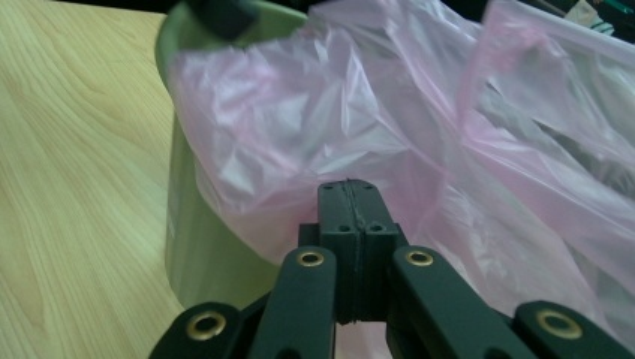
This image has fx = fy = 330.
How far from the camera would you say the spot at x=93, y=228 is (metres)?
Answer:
0.273 metres
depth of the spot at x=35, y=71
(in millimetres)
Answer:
367 millimetres
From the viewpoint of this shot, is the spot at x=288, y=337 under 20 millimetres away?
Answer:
no
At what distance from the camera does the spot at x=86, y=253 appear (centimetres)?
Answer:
25.6 centimetres
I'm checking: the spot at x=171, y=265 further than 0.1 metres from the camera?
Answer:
yes
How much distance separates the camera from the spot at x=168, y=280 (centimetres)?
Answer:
26.9 centimetres
